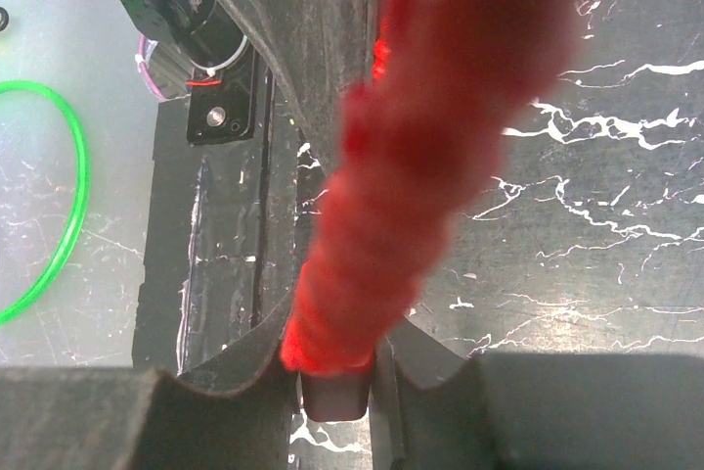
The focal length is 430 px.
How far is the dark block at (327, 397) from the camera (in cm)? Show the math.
Real span ≈ 1.6 cm
Opposite edges: (303, 398), (367, 396)
Span in pixels = √((367 − 303)² + (398 − 396)²) = 64 px
Depth = focal length × real span ÷ span in pixels = 430 × 1.6 ÷ 64 = 10.8 cm
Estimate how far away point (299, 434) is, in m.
0.316
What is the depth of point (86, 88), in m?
0.481
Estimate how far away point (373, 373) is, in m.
0.103
